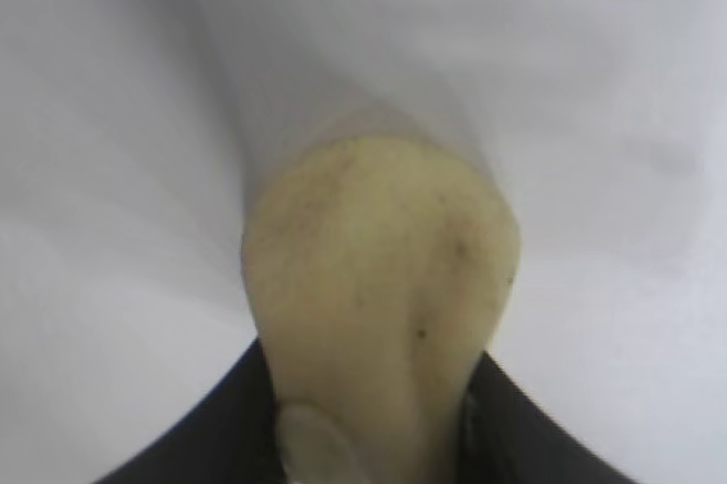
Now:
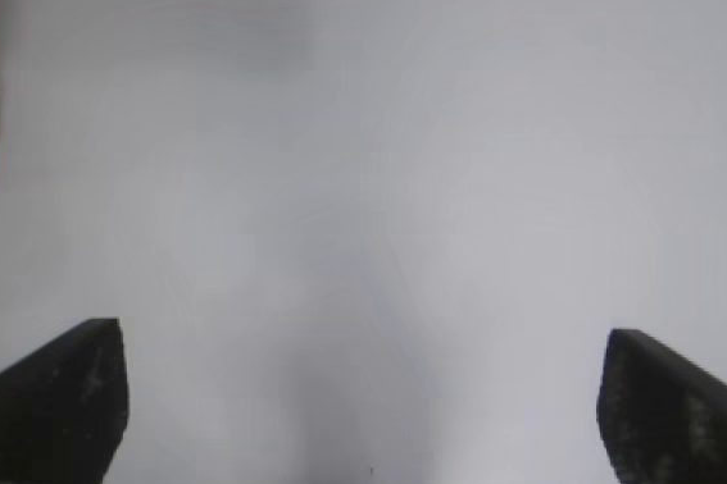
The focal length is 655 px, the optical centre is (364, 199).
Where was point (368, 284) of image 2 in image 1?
out of view
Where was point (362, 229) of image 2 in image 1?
out of view
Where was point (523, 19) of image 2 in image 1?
out of view
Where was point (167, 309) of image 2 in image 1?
out of view
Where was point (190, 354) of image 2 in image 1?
out of view
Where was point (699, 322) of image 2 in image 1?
out of view
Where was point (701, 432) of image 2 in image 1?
on the gripper
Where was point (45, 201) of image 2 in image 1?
out of view
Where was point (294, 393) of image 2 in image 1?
out of view
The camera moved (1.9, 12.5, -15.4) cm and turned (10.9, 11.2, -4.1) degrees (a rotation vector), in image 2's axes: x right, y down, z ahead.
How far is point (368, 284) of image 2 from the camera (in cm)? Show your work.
In image 1: out of view, so can't triangulate
Estimated depth ≈ 30.8 cm
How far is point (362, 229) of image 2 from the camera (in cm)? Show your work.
In image 1: out of view, so can't triangulate
Estimated depth ≈ 30.2 cm
